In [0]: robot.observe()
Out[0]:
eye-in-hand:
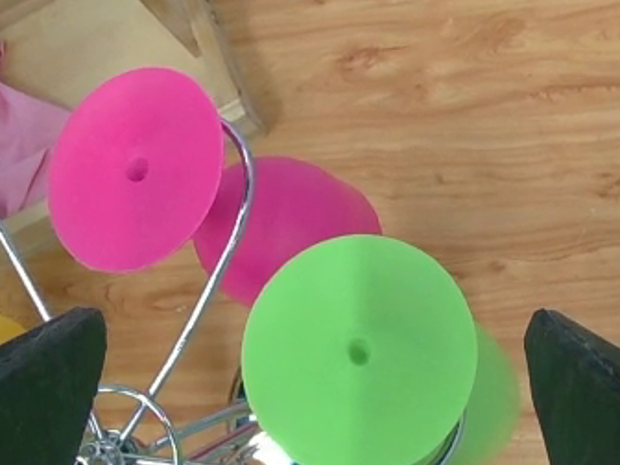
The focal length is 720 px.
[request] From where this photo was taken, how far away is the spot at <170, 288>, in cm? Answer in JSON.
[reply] {"estimate_cm": 61.1}
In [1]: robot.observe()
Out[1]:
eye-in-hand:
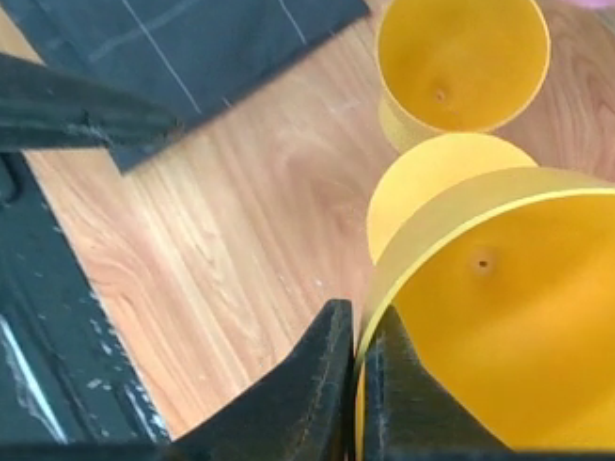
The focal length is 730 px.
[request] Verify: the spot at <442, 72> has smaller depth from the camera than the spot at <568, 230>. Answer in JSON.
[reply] {"estimate": false}
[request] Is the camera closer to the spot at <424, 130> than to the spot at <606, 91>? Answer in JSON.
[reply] {"estimate": true}
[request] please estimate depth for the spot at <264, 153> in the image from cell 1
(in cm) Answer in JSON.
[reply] {"estimate_cm": 51.6}
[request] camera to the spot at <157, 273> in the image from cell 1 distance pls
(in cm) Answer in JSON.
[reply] {"estimate_cm": 52.1}
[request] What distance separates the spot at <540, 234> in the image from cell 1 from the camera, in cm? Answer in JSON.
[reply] {"estimate_cm": 18.5}
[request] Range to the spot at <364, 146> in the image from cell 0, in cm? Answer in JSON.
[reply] {"estimate_cm": 59.1}
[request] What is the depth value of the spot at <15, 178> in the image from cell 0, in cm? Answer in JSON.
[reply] {"estimate_cm": 64.3}
